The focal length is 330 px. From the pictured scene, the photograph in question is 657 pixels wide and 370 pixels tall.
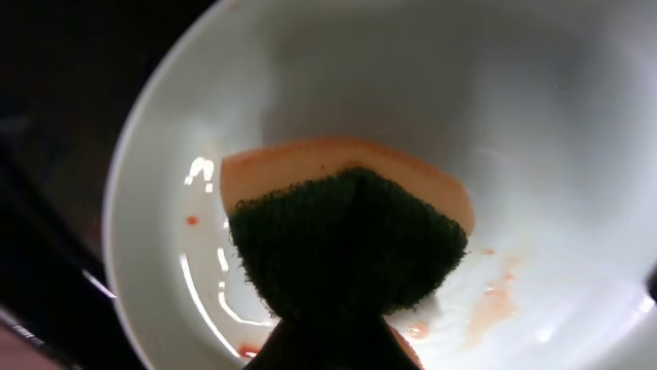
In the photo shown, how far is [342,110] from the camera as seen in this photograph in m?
0.09

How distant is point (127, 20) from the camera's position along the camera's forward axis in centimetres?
8.6

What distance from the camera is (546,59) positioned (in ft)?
0.27

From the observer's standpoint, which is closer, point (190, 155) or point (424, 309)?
point (190, 155)

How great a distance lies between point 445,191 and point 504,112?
27 millimetres

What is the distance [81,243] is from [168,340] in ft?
0.15

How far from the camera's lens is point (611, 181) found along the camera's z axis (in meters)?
0.10

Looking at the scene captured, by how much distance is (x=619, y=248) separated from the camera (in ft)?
0.35

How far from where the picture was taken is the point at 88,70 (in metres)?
0.09

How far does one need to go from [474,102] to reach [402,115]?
19mm

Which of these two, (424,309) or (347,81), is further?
(424,309)

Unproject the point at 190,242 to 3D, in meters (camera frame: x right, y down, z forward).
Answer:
(-0.042, 0.017, 0.100)

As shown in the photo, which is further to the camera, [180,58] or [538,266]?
[538,266]

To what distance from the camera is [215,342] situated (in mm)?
111

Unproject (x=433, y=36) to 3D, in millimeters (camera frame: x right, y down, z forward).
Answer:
(25, -37, 82)

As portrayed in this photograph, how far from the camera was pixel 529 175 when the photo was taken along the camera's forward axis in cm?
9.7

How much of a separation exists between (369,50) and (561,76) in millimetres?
50

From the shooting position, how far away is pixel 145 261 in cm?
9.8

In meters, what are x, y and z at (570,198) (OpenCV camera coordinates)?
(0.073, 0.004, 0.101)

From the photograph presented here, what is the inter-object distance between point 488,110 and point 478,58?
14 mm

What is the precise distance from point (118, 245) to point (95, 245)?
2.6cm
